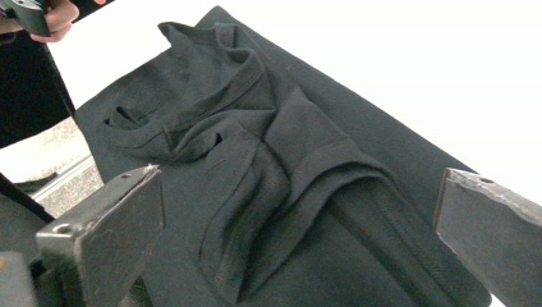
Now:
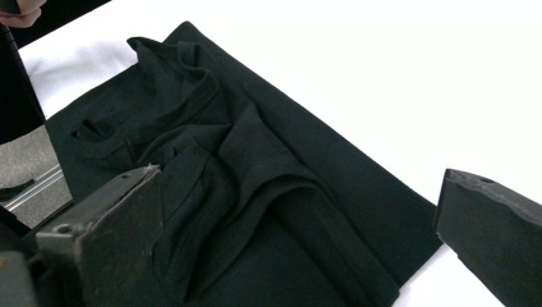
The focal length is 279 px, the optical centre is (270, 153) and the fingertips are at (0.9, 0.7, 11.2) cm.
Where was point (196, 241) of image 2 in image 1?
[248, 235]
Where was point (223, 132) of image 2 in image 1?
[269, 118]
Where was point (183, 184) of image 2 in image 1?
[232, 173]
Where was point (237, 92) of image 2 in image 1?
[280, 76]
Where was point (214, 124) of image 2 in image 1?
[258, 109]
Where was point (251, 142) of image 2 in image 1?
[304, 128]
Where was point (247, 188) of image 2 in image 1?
[303, 178]
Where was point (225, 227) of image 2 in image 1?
[276, 220]
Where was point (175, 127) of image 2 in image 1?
[215, 113]
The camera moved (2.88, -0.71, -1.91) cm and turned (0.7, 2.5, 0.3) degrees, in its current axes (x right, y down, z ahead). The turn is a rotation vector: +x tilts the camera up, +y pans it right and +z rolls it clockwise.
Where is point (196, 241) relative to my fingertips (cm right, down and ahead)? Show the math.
Match in image 1: (248, 235)
Lens distortion: small
Corrected for the turn = (248, 235) rotated by (-0.7, -2.5, -0.3) degrees = (236, 239)
Shift in x = 236 - 196 = 40 px
Pixels from centre = 236 - 270 = -34 px
Depth = (focal length × move right - pixels from centre × move ahead) / shift = (279 × 2.88 - (-34) × (-1.91)) / 40 = (803.52 - 64.94) / 40 = 738.58 / 40 = 18.5 cm
Right of the camera = (x - centre x) × depth / focal length = (196 - 270) × 18.5 / 279 = -4.9 cm
Down from the camera = (y - centre y) × depth / focal length = (241 - 153) × 18.5 / 279 = 5.8 cm
Offset = (right, down, depth) - fingertips = (-4.9, 5.8, 18.5) - (0.9, 0.7, 11.2) = (-5.8, 5.1, 7.3) cm
Is that point where the fingertips would close? no
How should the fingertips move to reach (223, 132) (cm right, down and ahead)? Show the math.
Match in image 1: (269, 118)
Lens distortion: small
Corrected for the turn = (269, 118) rotated by (-0.7, -2.5, -0.3) degrees = (257, 121)
Shift in x = 257 - 223 = 34 px
Pixels from centre = 257 - 270 = -13 px
Depth = (focal length × move right - pixels from centre × move ahead) / shift = (279 × 2.88 - (-13) × (-1.91)) / 34 = (803.52 - 24.83) / 34 = 778.69 / 34 = 22.9 cm
Right of the camera = (x - centre x) × depth / focal length = (223 - 270) × 22.9 / 279 = -3.9 cm
Down from the camera = (y - centre y) × depth / focal length = (132 - 153) × 22.9 / 279 = -1.7 cm
Offset = (right, down, depth) - fingertips = (-3.9, -1.7, 22.9) - (0.9, 0.7, 11.2) = (-4.8, -2.4, 11.7) cm
Is that point where the fingertips would close? no
